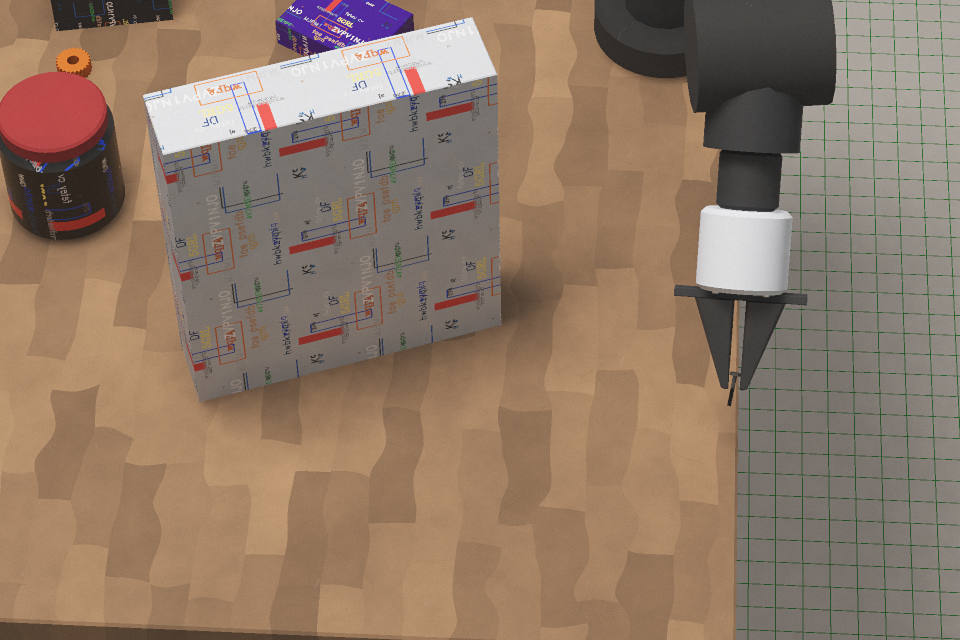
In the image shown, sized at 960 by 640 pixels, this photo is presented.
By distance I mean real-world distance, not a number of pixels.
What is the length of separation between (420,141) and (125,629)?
0.390m

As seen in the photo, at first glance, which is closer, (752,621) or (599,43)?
(599,43)

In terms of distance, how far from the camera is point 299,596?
6.756 feet

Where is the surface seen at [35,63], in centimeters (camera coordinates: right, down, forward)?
(-35.2, -20.3, 237.5)

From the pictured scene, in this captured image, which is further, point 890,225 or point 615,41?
point 890,225

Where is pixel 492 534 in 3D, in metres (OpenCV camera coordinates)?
(0.009, 0.149, 2.089)

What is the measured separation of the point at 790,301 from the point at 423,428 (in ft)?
0.952

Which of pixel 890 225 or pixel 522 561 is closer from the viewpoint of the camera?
pixel 522 561

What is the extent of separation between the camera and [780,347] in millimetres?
3252

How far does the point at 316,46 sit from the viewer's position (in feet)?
7.727

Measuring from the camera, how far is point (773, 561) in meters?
3.079

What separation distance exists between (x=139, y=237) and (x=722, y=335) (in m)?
0.483

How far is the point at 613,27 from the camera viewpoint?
234.2 centimetres

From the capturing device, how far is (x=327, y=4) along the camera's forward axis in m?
2.374

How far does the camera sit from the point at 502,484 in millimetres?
2115

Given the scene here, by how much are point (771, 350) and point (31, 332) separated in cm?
122.7

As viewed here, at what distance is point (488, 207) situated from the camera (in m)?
2.095
